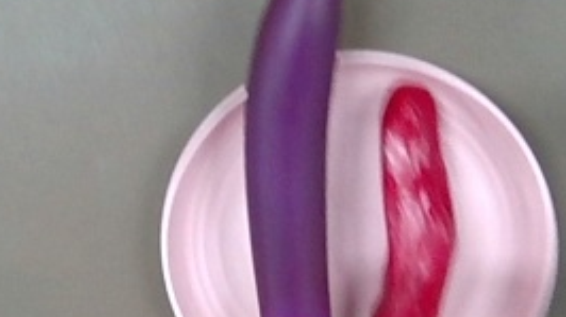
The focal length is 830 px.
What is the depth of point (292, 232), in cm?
38.9
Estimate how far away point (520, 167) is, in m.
0.41
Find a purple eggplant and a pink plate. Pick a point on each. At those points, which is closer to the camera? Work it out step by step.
Purple eggplant: pixel (301, 26), depth ~ 36.1 cm
Pink plate: pixel (503, 269), depth ~ 42.8 cm
Depths: 36.1 < 42.8
Closer: purple eggplant
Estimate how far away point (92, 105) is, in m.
0.45
